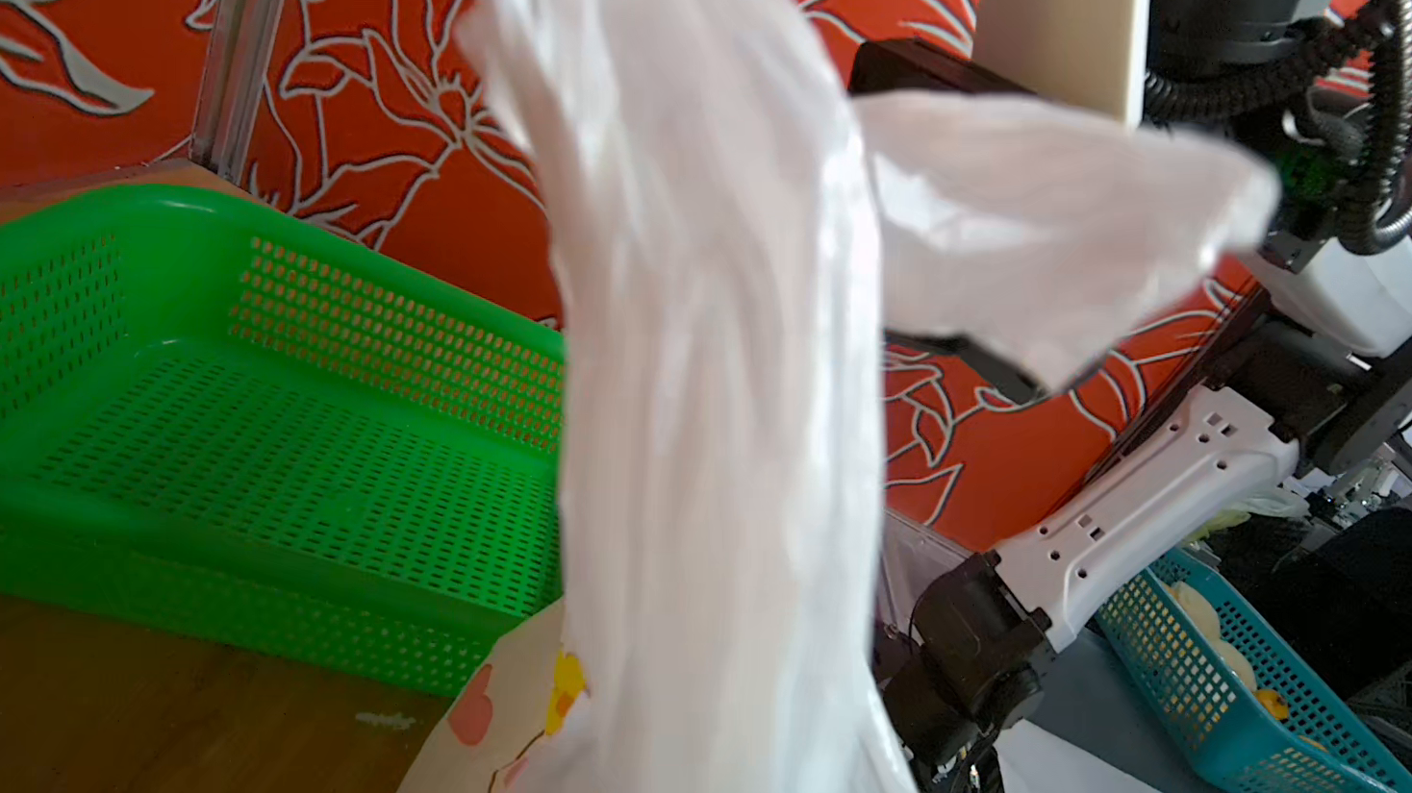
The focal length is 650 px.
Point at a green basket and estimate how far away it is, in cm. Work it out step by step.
Pixel: (165, 412)
Opposite edges: (135, 621), (234, 197)
Size in pixels = √((234 − 135)² + (621 − 197)²) = 435 px
Physical size ≈ 25.1 cm
Distance = focal length × physical size / size in pixels = 650 × 25.1 / 435 = 37.5 cm
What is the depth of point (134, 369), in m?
0.398
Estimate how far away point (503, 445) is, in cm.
51.6
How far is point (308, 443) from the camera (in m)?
0.424
